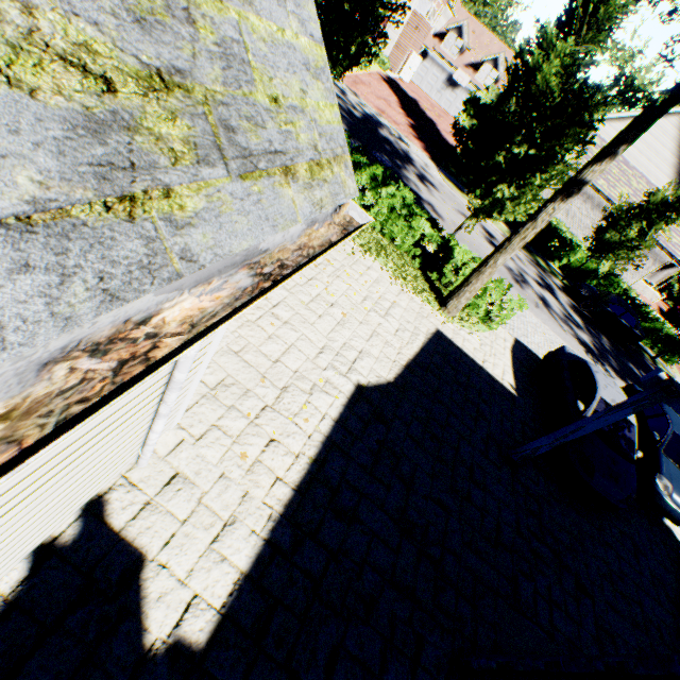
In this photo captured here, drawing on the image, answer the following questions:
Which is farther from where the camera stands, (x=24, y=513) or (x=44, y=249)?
(x=24, y=513)

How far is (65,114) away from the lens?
92 cm

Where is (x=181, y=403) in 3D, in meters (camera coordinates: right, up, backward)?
(-1.76, -0.70, -3.77)

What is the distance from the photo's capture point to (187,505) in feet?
12.6

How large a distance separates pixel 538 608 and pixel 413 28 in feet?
132

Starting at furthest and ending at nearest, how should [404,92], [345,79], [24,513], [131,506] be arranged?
[404,92] > [345,79] > [131,506] > [24,513]

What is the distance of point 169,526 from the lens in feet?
11.9

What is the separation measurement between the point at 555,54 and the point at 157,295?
2723cm

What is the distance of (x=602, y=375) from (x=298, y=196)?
10.9 m

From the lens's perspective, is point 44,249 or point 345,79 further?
point 345,79

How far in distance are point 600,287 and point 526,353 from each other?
674 inches

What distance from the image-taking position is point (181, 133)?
4.07 ft

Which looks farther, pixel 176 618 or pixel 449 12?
pixel 449 12

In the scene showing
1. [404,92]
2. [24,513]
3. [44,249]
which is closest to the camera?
[44,249]

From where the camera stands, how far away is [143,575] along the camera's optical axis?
10.8 ft

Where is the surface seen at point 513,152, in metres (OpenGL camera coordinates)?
(5.85, 6.32, -11.45)

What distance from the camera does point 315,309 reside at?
282 inches

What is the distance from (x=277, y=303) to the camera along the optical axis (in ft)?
21.9

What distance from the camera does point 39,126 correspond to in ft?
2.85

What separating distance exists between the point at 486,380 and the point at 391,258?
459 centimetres

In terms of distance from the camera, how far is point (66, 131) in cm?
92

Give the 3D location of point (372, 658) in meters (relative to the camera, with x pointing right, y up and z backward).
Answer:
(0.37, -3.65, -3.90)

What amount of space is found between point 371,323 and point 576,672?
20.0ft
